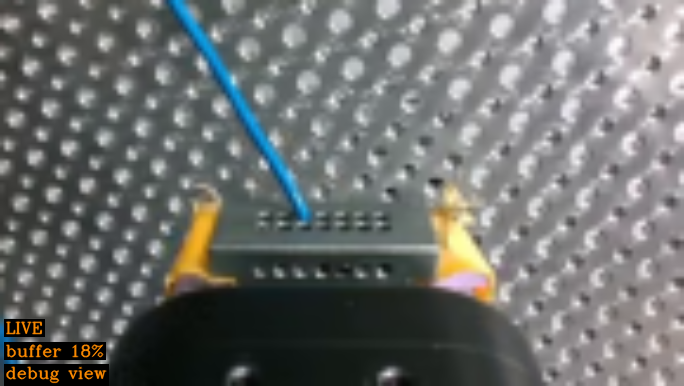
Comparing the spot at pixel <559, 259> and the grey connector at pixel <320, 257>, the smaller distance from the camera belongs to the grey connector at pixel <320, 257>.
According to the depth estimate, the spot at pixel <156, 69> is twenty-six centimetres from the camera.
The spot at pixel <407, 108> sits twenty-six centimetres from the camera.
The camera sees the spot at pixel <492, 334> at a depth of eight centimetres.
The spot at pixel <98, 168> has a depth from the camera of twenty-nine centimetres.
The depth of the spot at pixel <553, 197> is twenty-six centimetres.
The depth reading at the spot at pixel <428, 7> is twenty-four centimetres.
